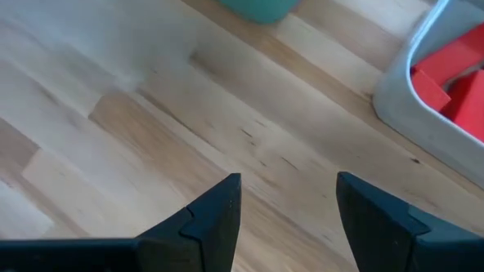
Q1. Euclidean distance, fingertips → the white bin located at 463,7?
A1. 23.1 cm

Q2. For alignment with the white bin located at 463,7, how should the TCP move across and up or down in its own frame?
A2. right by 15.5 cm; up by 8.1 cm

